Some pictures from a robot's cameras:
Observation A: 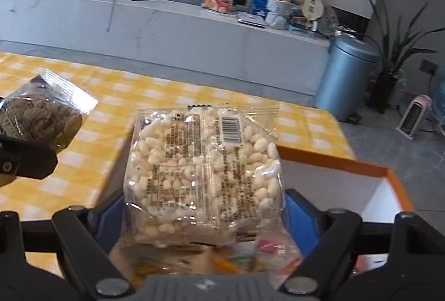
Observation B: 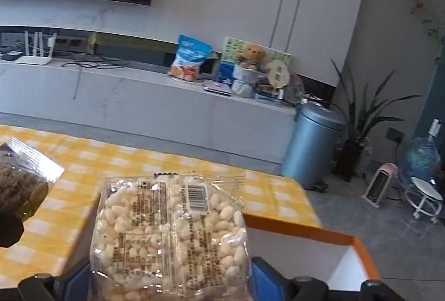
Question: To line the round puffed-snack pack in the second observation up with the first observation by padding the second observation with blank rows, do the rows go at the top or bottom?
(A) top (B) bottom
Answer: (B)

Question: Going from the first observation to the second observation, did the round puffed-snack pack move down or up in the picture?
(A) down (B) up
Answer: (A)

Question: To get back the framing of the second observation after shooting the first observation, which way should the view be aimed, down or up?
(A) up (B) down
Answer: (A)

